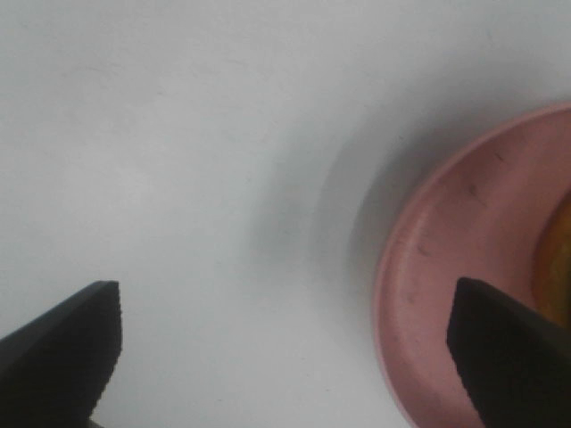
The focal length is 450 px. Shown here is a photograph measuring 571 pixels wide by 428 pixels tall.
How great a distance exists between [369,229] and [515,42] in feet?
0.370

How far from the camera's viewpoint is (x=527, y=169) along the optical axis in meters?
0.222

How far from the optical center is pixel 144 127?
213mm

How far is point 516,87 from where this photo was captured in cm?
21.7

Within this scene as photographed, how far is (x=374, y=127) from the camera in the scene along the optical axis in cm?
21.7

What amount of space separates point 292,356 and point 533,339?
156 mm

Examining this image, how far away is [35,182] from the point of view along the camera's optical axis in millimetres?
213

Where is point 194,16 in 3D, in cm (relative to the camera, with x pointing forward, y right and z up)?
(21.0, -4.3, 8.4)

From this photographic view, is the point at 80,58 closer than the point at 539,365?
No

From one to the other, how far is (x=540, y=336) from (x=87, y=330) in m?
0.095

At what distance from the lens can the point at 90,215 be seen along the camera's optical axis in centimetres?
21.5

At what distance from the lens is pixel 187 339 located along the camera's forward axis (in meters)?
0.224

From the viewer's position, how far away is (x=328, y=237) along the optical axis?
0.727 ft

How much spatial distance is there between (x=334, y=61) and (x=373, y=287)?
0.112 m

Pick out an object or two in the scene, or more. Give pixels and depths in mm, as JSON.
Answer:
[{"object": "round pink plate", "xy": [446, 268], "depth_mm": 227}]

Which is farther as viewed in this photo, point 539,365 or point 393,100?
point 393,100

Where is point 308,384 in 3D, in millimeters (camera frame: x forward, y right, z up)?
(229, 11, -96)
